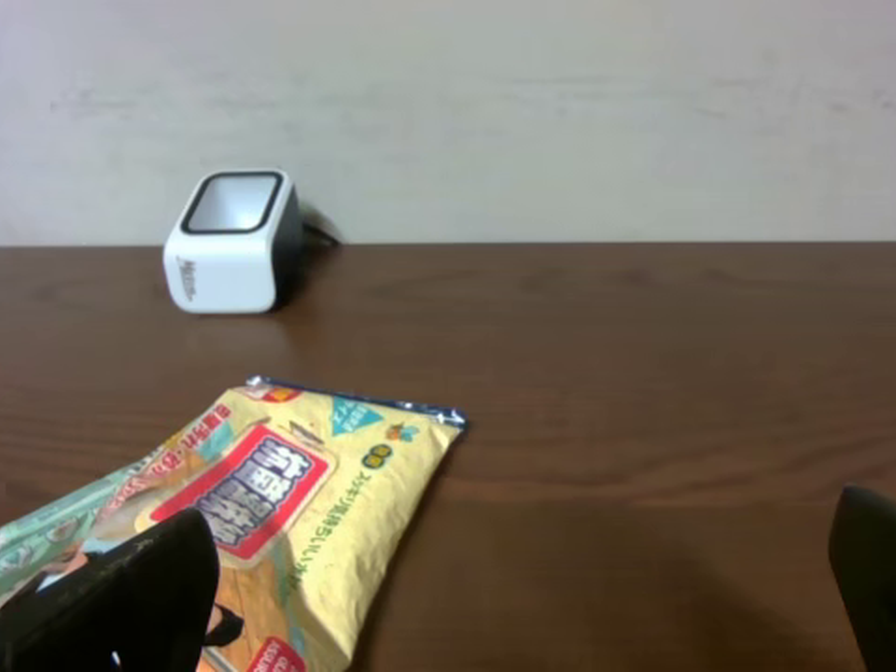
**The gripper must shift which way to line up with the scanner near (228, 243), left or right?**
The scanner near (228, 243)? left.

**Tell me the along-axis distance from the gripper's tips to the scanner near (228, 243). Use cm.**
38.3 centimetres.

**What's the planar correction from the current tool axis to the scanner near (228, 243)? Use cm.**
Go 22.0 centimetres left and 6.0 centimetres down.

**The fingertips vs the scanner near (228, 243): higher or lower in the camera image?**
In the camera image, the fingertips appear lower than the scanner near (228, 243).

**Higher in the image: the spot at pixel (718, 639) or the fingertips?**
The fingertips are higher in the image.

